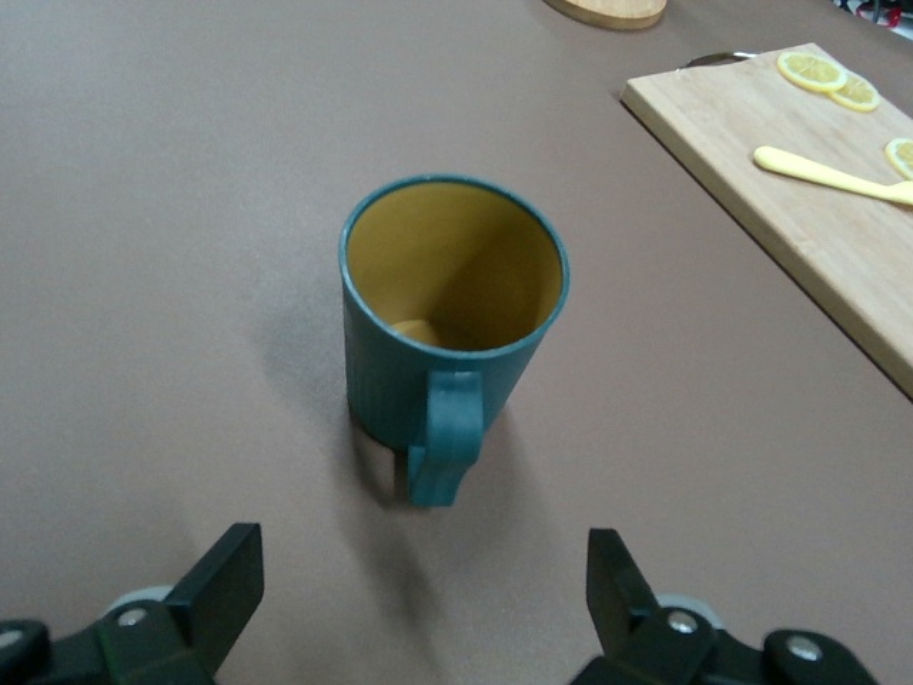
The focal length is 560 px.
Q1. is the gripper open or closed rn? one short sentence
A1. The gripper is open.

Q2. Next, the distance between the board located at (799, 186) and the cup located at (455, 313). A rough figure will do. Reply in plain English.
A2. The board located at (799, 186) and the cup located at (455, 313) sit about 285 millimetres from each other.

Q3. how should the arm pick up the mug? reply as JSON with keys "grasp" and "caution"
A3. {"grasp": "close the jaws on the handle or across the mug body", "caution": "grip gently and keep it upright so it doesn't tip"}

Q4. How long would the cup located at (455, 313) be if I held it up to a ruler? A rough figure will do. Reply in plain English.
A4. The longest side of the cup located at (455, 313) is approximately 119 millimetres.

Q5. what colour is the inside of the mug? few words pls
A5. mustard yellow

